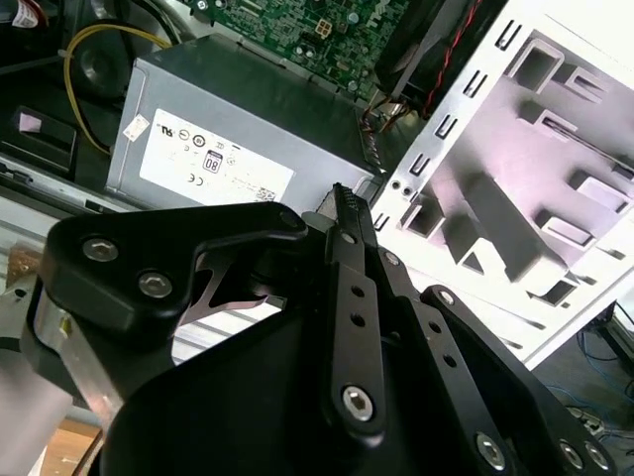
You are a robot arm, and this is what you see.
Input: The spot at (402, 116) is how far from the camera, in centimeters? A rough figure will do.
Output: about 25 cm
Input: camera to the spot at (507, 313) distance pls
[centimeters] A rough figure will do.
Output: about 47 cm
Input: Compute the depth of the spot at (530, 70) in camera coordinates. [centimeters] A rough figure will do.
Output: about 30 cm
